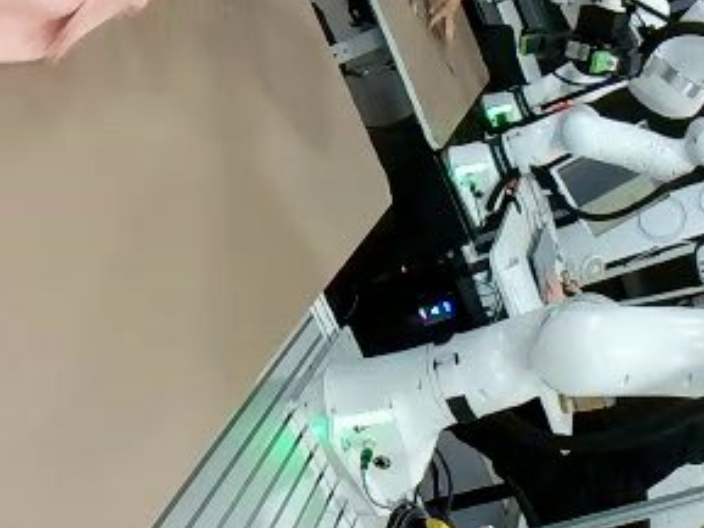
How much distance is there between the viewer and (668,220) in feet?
10.637

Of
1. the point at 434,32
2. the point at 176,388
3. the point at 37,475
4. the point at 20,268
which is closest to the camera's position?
the point at 37,475

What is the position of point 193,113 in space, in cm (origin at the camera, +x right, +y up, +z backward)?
(-14.4, 13.6, -78.3)

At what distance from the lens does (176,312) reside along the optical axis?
65.9cm

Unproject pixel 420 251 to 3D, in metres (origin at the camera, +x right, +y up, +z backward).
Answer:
(0.164, 0.030, -2.142)

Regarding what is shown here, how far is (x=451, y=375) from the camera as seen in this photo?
3.518 feet

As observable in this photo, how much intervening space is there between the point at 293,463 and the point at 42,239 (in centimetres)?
56.5

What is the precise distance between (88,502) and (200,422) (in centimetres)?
14.6

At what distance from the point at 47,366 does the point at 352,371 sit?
666mm

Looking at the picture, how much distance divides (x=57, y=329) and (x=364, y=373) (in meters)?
0.640

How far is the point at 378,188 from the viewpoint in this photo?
1.187 metres

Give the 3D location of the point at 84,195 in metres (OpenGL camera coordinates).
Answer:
(-0.187, 0.048, -0.598)

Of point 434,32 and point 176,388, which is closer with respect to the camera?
point 176,388

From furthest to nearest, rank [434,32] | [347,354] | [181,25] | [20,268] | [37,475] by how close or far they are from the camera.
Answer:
[434,32] > [347,354] > [181,25] > [20,268] > [37,475]

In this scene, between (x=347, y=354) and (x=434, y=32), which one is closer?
(x=347, y=354)

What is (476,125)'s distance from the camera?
102.83 inches

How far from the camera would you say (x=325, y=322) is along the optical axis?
124.6 cm

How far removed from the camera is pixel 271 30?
1020mm

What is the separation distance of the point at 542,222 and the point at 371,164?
1776mm

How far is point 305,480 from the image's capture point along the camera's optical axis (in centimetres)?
104.3

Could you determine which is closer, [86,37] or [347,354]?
[86,37]

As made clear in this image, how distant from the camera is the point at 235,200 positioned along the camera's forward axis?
806mm

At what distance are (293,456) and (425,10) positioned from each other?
1.635 meters
